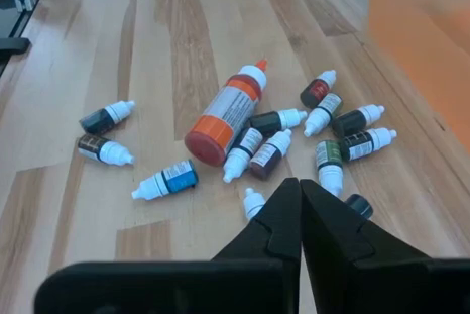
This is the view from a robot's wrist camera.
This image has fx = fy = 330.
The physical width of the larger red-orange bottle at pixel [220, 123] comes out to three centimetres.
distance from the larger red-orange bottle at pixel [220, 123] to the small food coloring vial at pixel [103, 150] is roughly ten centimetres
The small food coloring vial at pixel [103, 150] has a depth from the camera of twenty-six centimetres.
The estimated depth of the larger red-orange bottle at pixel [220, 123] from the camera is twenty-five centimetres.
